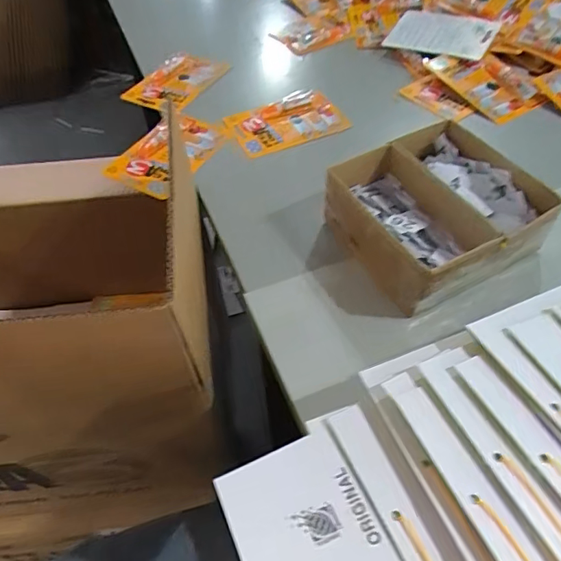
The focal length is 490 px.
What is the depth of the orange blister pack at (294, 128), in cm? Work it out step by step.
Opposite edges: (231, 137), (333, 103)
Physical size ≈ 14.7 cm
Size in pixels = sqrt((333 - 231)^2 + (137 - 103)^2) = 108 px
Depth = focal length * physical size / size in pixels = 490 * 14.7 / 108 = 66.7 cm
